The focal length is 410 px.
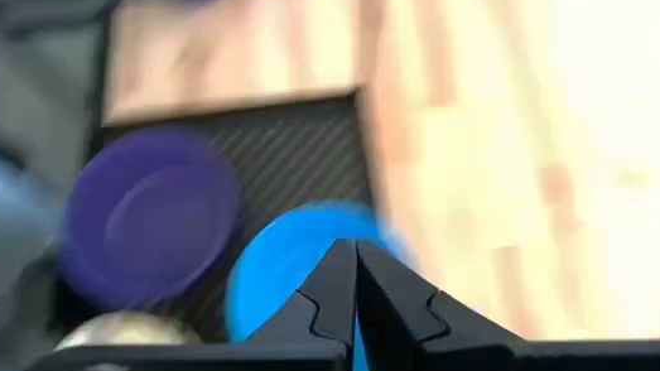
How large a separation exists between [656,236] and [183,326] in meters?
0.373

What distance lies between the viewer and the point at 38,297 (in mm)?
260

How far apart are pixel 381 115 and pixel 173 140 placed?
0.174 m

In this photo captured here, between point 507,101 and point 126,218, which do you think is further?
point 507,101

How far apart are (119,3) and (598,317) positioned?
0.509 meters

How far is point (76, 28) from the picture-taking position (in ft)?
1.299

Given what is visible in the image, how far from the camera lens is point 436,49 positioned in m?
0.384

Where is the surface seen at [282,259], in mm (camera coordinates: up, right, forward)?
(-54, -35, 300)

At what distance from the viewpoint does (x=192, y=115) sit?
0.363 m

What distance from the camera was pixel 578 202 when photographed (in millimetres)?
333

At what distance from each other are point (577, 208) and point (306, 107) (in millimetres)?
239

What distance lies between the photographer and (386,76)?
0.375m

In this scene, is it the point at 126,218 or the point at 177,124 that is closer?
the point at 126,218

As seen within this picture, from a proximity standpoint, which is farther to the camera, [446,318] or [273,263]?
[273,263]

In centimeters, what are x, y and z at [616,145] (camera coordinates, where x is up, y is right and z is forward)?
(3.4, 24.2, 34.9)

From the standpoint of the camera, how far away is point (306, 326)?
6.2 cm

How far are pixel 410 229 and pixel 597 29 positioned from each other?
26.7 centimetres

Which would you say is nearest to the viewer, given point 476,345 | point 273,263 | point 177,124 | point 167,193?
point 476,345

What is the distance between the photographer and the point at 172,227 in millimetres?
318

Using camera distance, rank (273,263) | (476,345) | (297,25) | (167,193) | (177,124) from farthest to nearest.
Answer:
(297,25) → (177,124) → (167,193) → (273,263) → (476,345)

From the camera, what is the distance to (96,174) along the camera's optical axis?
0.963ft

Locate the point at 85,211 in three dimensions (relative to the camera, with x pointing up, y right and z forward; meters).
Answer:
(-0.019, -0.179, 0.294)

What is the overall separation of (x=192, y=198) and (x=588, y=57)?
0.373m
